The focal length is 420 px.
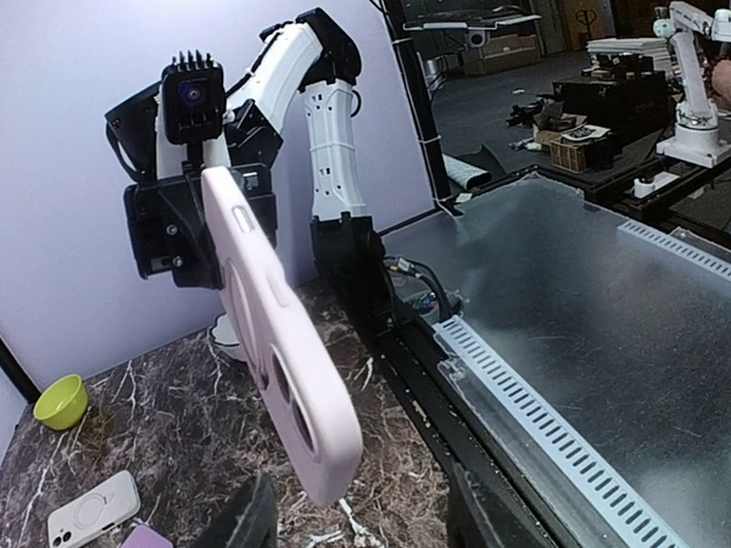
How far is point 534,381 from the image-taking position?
0.418m

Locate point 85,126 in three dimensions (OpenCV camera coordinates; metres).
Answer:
(-0.486, -0.258, 0.584)

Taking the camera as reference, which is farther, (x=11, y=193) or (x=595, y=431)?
(x=11, y=193)

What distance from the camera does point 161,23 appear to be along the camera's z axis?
0.559 metres

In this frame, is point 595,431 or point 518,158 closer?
point 595,431

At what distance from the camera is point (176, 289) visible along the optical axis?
0.753 m

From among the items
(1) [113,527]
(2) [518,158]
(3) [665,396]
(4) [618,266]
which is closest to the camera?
(3) [665,396]

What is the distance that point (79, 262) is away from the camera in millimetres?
670

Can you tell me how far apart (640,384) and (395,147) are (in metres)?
0.606

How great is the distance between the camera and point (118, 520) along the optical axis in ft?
1.232

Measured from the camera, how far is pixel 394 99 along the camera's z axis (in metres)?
0.749

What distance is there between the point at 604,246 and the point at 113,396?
848 mm

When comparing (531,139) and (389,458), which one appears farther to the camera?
(531,139)

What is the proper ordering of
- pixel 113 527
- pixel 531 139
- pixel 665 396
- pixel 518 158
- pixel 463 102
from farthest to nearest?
1. pixel 463 102
2. pixel 531 139
3. pixel 518 158
4. pixel 113 527
5. pixel 665 396

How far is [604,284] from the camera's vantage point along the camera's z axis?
0.509 meters

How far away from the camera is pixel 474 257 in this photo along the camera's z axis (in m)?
0.668

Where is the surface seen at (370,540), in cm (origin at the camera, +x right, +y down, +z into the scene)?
(0.6, 23.5, 31.9)

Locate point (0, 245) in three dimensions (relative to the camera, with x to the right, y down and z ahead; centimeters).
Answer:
(-71.3, -5.4, 59.8)

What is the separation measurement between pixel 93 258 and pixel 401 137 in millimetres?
643

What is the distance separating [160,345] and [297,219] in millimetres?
387

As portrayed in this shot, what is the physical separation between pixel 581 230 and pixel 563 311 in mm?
217

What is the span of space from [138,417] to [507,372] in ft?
1.724

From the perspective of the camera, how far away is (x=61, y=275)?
0.666 metres
